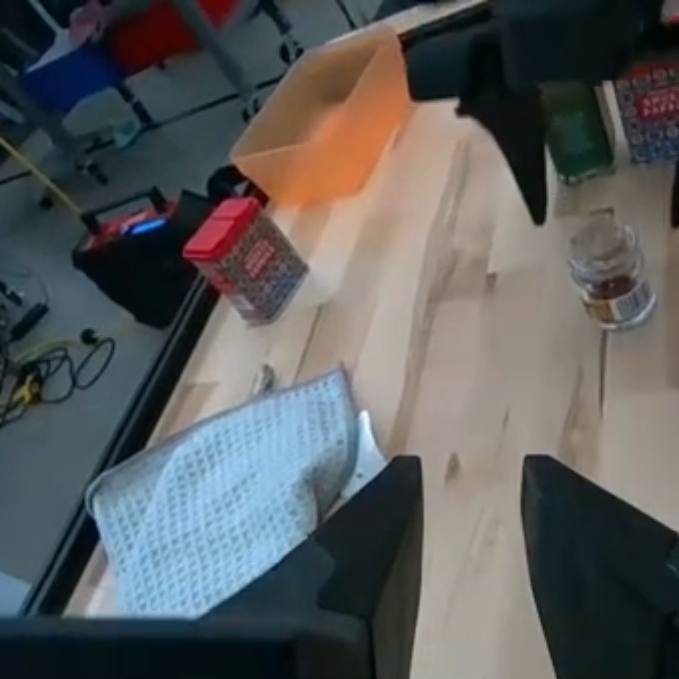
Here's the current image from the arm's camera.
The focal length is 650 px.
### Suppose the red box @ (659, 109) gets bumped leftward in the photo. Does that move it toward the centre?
yes

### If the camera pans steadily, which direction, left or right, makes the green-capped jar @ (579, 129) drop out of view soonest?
left

